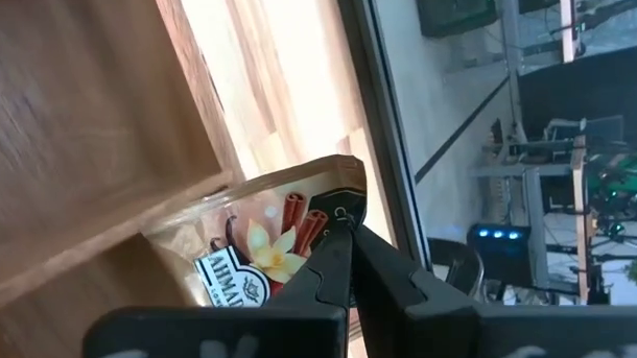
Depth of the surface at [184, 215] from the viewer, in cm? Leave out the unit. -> 10.0
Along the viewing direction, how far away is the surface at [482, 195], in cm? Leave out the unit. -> 344.5
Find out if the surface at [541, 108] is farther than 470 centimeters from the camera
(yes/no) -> No
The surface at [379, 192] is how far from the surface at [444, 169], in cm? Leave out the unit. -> 256.8
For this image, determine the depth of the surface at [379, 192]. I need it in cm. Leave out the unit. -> 28.6
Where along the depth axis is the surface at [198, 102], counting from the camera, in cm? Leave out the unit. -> 10.7
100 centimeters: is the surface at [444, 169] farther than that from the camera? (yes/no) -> Yes
